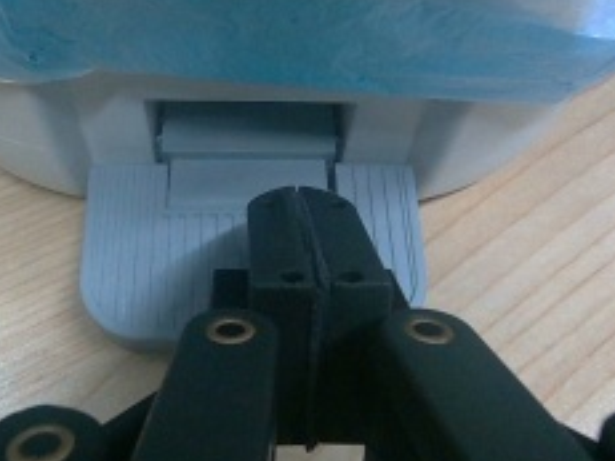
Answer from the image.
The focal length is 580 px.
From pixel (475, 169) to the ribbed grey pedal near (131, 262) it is 3.0 inches.
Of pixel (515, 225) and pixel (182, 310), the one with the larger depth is pixel (515, 225).
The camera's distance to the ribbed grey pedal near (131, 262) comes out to 4.4 inches.
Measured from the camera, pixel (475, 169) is 5.2 inches away.
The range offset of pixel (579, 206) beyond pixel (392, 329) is 2.8 inches.
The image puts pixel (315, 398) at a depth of 3.1 inches.
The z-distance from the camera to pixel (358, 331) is 3.1 inches.
